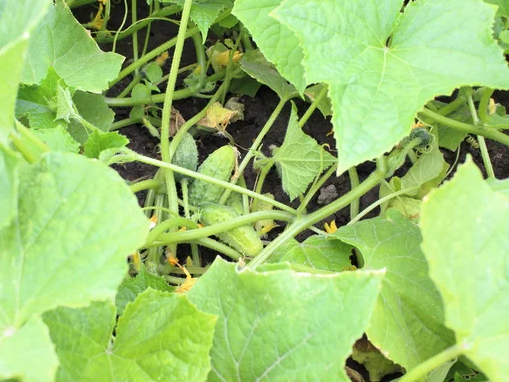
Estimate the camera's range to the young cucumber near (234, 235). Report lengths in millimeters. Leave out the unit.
930
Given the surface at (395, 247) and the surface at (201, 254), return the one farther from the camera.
surface at (201, 254)
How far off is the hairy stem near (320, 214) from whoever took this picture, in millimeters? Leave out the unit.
909
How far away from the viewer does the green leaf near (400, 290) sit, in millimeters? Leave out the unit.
792
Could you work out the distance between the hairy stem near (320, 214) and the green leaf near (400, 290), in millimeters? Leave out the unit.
146
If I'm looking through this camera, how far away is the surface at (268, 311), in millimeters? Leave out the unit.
693
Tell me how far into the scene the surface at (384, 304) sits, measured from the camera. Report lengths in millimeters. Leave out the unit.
777
